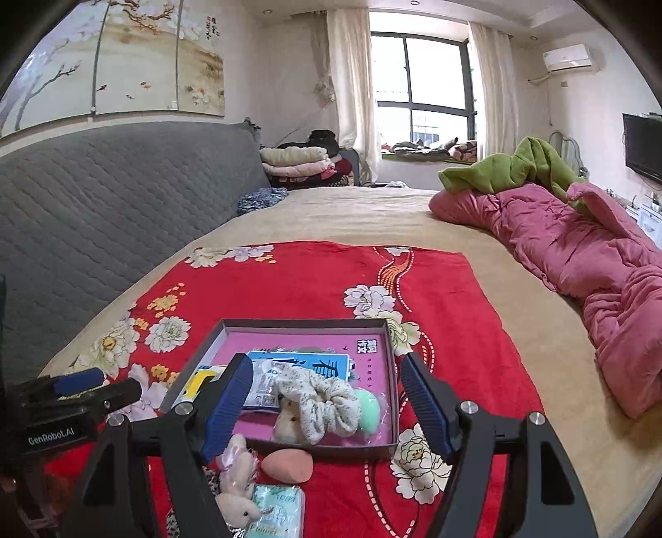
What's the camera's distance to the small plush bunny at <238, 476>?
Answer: around 7.0 inches
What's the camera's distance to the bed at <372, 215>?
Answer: around 41.6 inches
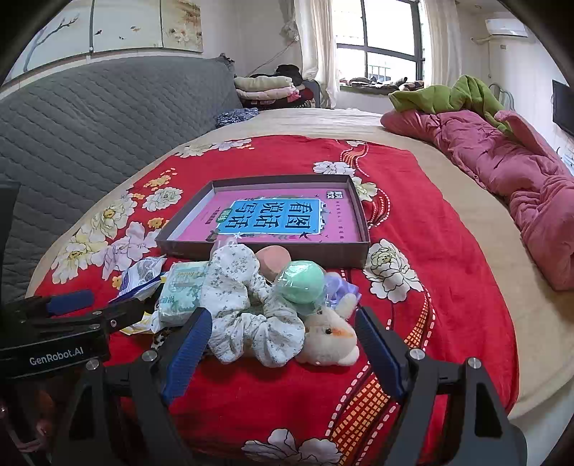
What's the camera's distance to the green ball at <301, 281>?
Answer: around 7.0 inches
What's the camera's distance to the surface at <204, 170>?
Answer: around 22.1 inches
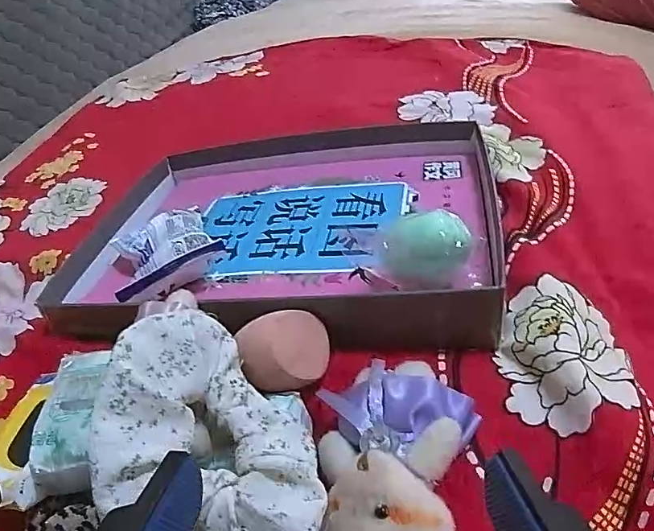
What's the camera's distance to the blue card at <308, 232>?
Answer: around 13.9 inches
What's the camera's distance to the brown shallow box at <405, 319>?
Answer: around 9.6 inches
